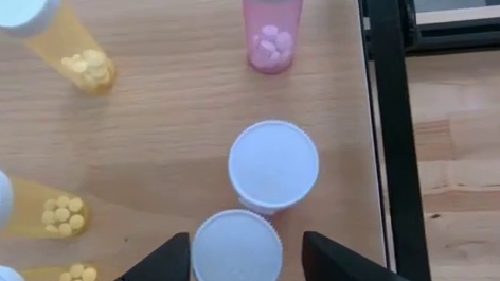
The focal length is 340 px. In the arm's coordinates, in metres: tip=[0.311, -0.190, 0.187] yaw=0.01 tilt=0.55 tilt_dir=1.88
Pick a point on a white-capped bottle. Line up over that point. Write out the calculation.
White-capped bottle: pixel (237, 274)
Where the gripper would land: (252, 245)
Offset right in the picture: about -0.003 m
Offset up in the picture: about -0.008 m
Picture right, in the arm's axes = (cos(yaw), sin(yaw)) = (cos(0.01), sin(0.01)) = (1.000, 0.010)
Picture up, in the arm's axes = (-sin(yaw), cos(yaw)) = (-0.010, 1.000)
Move = offset right * picture right + offset up * picture up = -0.003 * (1.000, 0.010) + (-0.008) * (-0.010, 1.000) = (-0.003, -0.008) m
Target = tip + move = (0.311, -0.190) + (-0.003, -0.008) = (0.308, -0.198) m
Length of the move = sqrt((-0.003)^2 + (-0.008)^2) = 0.009 m
Lined up to begin with (within 0.02 m)? 0.009 < 0.02, so yes
